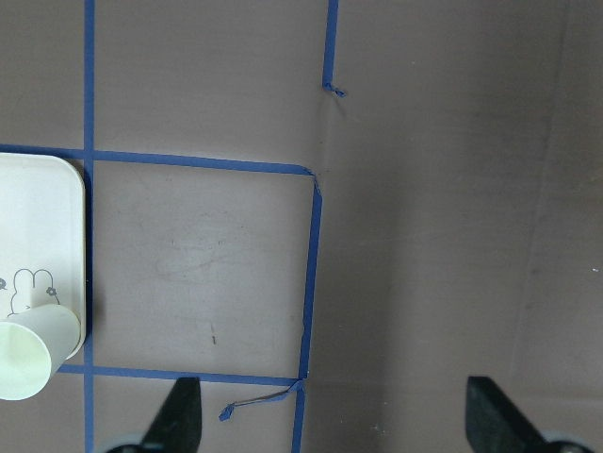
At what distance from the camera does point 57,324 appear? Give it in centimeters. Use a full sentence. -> Along the camera's viewing axis, point 57,324 is 43.1 cm out.
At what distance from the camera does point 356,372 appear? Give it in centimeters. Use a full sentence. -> Along the camera's viewing axis, point 356,372 is 49.4 cm out.
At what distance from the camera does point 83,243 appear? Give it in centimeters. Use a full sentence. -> Along the camera's viewing axis, point 83,243 is 45.9 cm out.
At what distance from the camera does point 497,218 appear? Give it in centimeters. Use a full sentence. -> Along the camera's viewing axis, point 497,218 is 46.9 cm out.
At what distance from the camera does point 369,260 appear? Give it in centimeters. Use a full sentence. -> Along the camera's viewing axis, point 369,260 is 47.4 cm out.
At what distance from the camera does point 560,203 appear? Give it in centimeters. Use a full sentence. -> Along the camera's viewing axis, point 560,203 is 46.8 cm out.
